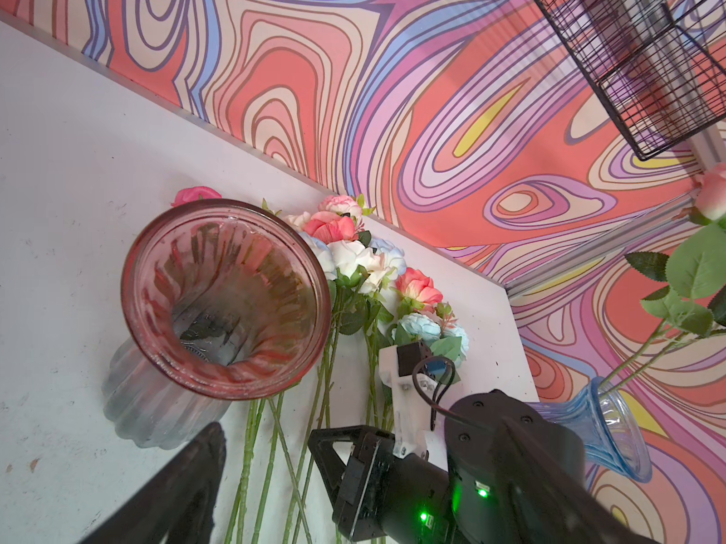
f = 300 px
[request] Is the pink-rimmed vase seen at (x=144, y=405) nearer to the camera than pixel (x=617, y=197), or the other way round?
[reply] the pink-rimmed vase seen at (x=144, y=405)
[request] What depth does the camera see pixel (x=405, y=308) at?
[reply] It's about 0.53 meters away.
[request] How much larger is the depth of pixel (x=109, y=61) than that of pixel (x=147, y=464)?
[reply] Close to 0.16 meters.
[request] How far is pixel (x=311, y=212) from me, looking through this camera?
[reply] Somewhere near 0.52 meters.
